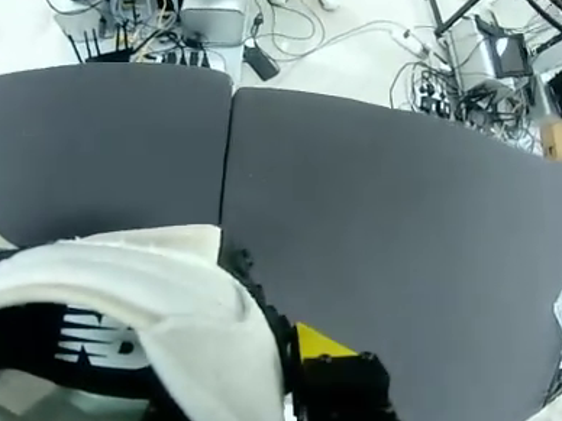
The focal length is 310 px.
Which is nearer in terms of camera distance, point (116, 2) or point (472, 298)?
point (472, 298)

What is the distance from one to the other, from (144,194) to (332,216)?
0.243 metres

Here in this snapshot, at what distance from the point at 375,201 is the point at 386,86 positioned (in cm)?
113.0

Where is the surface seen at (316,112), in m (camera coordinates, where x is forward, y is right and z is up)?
(0.406, 0.050, 0.136)

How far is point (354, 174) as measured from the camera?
0.407 metres

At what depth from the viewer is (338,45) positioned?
4.223ft

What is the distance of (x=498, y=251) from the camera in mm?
452

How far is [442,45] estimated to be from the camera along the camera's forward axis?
4.581ft

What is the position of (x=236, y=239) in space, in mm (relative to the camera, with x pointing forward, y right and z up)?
(371, -54, -35)

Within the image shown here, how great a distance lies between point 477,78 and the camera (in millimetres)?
1152

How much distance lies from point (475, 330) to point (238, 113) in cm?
52.7

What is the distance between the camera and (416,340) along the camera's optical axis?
0.406 meters

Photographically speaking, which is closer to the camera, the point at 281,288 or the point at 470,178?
the point at 281,288

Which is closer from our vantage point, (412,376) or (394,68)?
(412,376)

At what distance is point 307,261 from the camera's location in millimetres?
385

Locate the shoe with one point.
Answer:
[90, 313]

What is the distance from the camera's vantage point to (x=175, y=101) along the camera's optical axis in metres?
0.373

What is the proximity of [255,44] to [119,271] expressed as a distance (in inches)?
51.82
